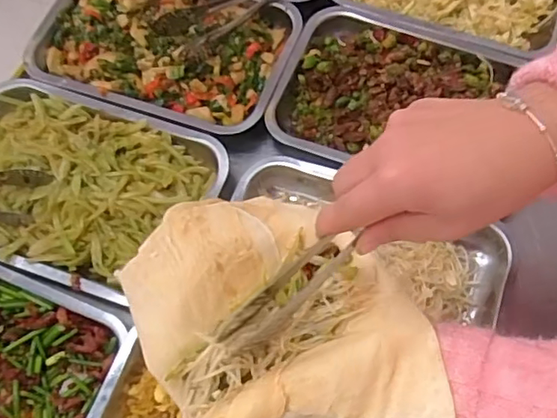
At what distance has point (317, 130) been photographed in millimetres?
650

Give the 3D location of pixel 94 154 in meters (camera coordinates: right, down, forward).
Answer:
(-0.203, -0.059, 0.648)

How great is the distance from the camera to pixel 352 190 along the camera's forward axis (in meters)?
0.311

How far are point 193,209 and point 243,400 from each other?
0.134 metres

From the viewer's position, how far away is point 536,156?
27.2 centimetres

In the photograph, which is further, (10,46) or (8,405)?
(10,46)

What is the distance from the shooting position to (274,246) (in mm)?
399

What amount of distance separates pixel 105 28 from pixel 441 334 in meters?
0.557

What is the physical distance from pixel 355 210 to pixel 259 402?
0.443ft

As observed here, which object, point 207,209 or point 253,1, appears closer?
point 207,209

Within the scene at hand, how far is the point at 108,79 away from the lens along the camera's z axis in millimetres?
677

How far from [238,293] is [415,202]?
16.1cm

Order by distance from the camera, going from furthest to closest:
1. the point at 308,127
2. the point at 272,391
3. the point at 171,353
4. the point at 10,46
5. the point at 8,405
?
the point at 10,46 > the point at 308,127 > the point at 8,405 > the point at 171,353 > the point at 272,391

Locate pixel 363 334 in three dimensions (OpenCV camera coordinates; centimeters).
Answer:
(5.8, 8.5, 36.4)

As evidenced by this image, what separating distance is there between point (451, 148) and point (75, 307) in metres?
0.434

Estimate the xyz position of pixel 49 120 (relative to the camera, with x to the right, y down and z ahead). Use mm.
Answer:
(-255, -98, 660)

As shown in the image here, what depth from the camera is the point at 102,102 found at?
0.661 meters

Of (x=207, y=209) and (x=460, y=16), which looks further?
(x=460, y=16)

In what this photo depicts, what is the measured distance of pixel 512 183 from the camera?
0.897 ft

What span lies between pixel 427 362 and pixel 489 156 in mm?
147

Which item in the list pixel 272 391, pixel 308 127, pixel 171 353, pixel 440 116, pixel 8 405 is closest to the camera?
pixel 440 116

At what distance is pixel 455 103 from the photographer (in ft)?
0.998

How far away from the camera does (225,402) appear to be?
34.7 centimetres
